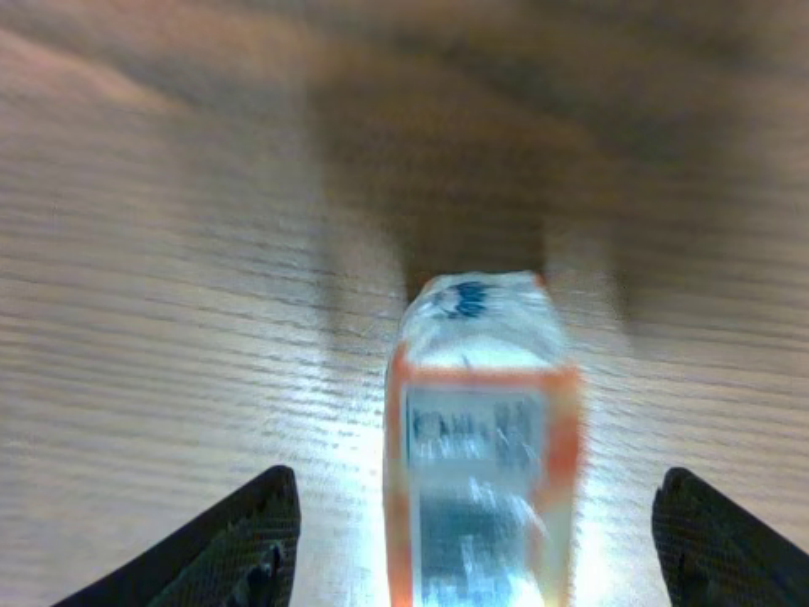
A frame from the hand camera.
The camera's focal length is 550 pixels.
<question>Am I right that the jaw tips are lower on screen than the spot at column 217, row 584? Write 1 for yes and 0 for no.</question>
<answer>0</answer>
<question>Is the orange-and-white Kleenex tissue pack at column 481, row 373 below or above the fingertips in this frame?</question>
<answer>above</answer>
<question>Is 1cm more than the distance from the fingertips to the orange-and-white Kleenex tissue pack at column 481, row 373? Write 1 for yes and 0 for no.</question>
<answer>0</answer>
